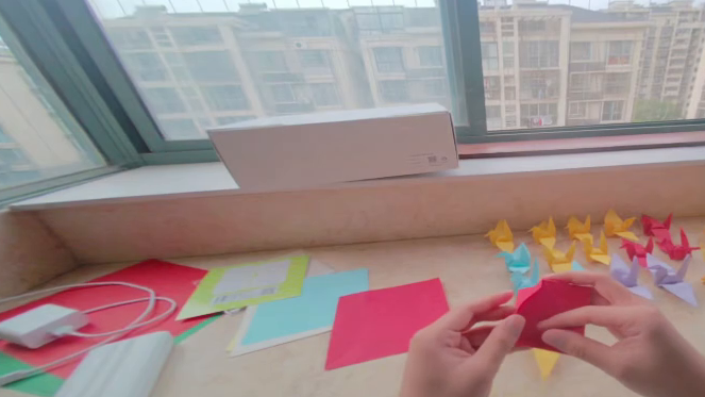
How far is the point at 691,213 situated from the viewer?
0.509 metres

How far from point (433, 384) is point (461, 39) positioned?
2.579ft

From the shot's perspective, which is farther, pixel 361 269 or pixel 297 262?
pixel 297 262

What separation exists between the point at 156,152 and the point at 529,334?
97.5cm

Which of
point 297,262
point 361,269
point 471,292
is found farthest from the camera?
point 297,262

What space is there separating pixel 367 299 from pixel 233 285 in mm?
227

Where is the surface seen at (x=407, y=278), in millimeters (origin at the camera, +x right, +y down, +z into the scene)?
(80, 165, 535)

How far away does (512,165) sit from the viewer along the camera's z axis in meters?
0.576

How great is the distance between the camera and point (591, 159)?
1.743 feet

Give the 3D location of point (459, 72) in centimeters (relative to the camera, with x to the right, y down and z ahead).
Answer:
(22.5, -37.5, 73.7)

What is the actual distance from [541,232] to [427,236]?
0.230 m

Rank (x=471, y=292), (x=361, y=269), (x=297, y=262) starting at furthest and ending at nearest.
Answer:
1. (x=297, y=262)
2. (x=361, y=269)
3. (x=471, y=292)

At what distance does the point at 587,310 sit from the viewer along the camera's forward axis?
207mm

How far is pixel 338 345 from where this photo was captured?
42.5 cm

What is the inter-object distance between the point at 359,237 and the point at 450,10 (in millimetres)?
647

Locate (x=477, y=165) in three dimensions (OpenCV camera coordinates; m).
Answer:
(0.220, -0.084, 0.603)

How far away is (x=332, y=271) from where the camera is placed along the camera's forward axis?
0.615 meters

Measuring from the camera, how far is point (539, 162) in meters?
0.569

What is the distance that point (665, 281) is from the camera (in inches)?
13.22

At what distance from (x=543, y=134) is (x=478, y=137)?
177 mm

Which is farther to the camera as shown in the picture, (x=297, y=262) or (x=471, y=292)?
(x=297, y=262)

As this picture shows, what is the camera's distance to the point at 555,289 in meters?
0.242
